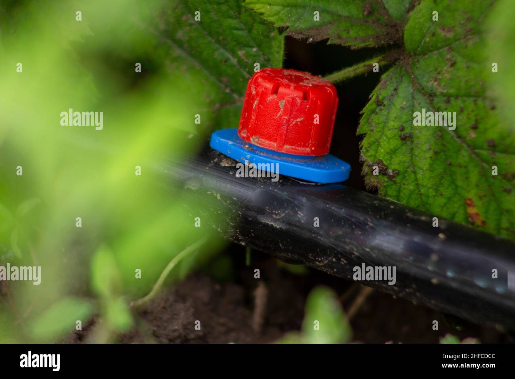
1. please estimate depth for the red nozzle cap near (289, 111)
4.5 inches
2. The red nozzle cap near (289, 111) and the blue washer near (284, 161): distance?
0.3 inches
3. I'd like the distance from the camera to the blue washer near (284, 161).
4.6 inches
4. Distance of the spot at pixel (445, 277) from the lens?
4.1 inches
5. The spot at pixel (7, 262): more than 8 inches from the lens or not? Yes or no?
No
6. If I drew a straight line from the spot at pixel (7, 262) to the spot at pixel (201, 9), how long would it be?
2.3 inches
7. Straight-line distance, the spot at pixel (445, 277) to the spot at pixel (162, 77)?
2.6 inches
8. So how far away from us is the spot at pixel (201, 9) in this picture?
5.3 inches
